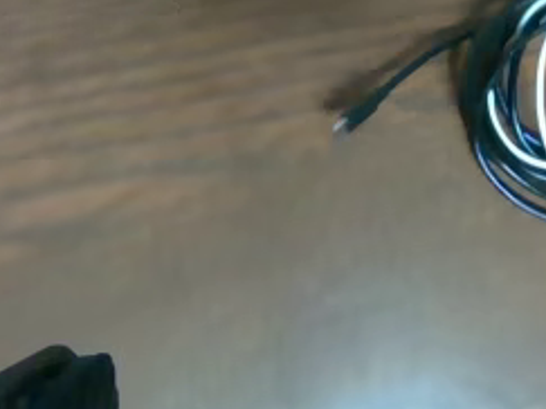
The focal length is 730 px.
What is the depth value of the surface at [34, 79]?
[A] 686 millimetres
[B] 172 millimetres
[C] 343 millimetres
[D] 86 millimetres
[C]
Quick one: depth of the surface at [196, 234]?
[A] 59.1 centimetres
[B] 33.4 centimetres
[B]
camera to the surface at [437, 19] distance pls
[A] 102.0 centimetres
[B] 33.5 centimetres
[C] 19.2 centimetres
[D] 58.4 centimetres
[B]
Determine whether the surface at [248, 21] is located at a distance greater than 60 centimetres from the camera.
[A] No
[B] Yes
[A]
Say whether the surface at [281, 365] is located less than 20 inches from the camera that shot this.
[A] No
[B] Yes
[B]
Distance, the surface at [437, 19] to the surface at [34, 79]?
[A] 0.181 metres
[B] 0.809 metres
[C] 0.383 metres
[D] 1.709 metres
[A]
